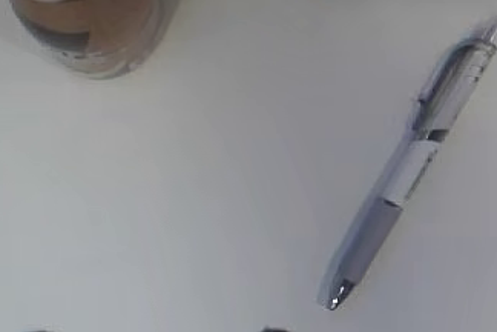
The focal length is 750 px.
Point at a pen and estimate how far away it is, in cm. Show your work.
Location: (470, 57)
Edges: (329, 295), (490, 20)
Apparent size = sqrt((490 - 329)^2 + (295 - 20)^2) = 319 px
Actual size ≈ 14.4 cm
Distance from the camera = focal length * actual size / apparent size = 750 * 14.4 / 319 = 33.9 cm
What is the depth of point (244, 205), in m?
0.355
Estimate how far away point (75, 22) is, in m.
0.269
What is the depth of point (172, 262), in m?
0.358
